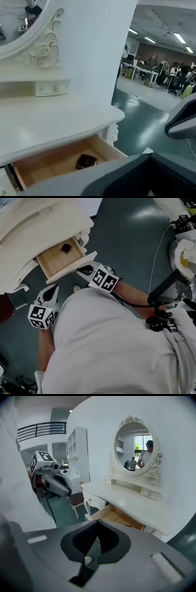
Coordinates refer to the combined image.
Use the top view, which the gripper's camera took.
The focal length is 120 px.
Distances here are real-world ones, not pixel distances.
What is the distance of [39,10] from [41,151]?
605 mm

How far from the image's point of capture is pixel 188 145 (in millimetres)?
1552

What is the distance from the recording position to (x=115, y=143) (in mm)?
1595

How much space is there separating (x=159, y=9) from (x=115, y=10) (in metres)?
2.778

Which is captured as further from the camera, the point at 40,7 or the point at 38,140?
the point at 40,7

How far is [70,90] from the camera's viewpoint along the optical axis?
2.530 feet

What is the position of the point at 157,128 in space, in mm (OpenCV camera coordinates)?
(1025, 559, 2020)

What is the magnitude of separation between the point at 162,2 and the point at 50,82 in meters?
3.181

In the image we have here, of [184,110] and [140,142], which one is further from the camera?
[140,142]

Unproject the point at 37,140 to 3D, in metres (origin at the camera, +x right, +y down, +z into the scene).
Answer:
(-0.183, 0.121, 0.376)

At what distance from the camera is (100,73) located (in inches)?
40.73

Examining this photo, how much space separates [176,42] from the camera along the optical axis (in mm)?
3703

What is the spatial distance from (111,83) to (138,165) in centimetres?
110.8

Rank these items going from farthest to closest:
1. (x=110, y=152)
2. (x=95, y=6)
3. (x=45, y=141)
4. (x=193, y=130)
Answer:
(x=95, y=6), (x=110, y=152), (x=45, y=141), (x=193, y=130)

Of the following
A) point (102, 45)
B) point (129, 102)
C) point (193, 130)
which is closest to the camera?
point (193, 130)

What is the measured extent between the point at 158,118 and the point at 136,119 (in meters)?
0.535

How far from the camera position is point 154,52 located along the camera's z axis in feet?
14.442

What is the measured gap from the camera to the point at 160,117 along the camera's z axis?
243.8 cm

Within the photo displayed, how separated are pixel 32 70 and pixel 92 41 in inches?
17.15

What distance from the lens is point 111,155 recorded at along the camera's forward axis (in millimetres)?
470

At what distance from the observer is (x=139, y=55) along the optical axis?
15.898ft

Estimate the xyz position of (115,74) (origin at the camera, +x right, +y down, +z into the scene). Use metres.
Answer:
(0.150, -0.220, 1.153)

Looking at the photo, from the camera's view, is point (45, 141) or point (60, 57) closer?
point (45, 141)
